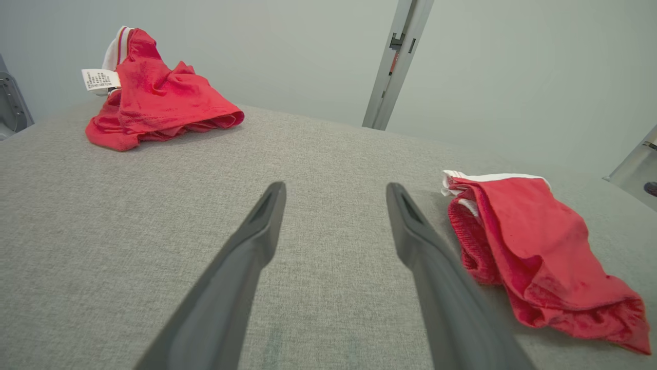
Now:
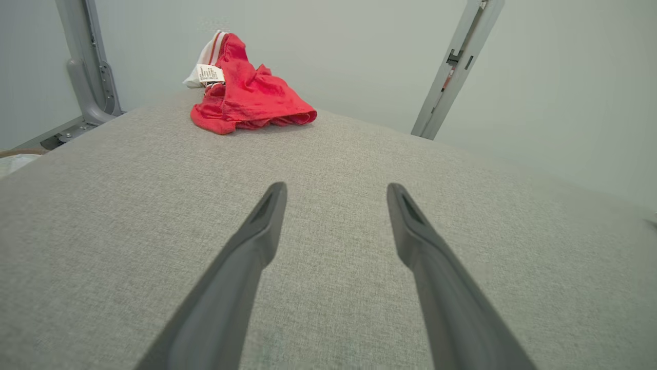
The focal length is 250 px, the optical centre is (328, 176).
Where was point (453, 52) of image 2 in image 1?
[396, 36]
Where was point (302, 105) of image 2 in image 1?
[224, 106]
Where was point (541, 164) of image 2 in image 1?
[490, 141]
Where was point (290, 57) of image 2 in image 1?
[223, 51]
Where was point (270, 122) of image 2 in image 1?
[185, 129]
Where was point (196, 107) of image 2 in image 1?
[93, 120]
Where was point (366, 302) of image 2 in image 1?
[293, 345]
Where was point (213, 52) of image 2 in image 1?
[120, 51]
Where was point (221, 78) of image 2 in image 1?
[117, 83]
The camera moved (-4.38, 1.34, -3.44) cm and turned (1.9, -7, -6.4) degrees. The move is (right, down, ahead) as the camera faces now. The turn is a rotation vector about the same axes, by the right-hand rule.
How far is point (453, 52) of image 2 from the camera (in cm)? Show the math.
In image 1: (396, 36)
Lens distortion: small
With the camera's turn undone = (396, 36) rotated by (-1.9, 7, 6.4) degrees = (444, 51)
Disparity in x = 444 - 453 = -9 px, too small to triangulate
Estimated depth ≈ 63.8 cm
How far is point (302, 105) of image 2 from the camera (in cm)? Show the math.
In image 1: (224, 106)
Lens distortion: small
With the camera's turn undone = (224, 106) rotated by (-1.9, 7, 6.4) degrees = (266, 108)
Disparity in x = 266 - 302 = -36 px
Pixels from centre = 266 - 328 = -62 px
Depth = (focal length · move right - pixels from centre · move ahead) / disparity = (250 · (-4.38) - (-62) · (-3.44)) / (-36) = (-1095 - 213.28) / (-36) = -1308.28 / (-36) = 36.3 cm
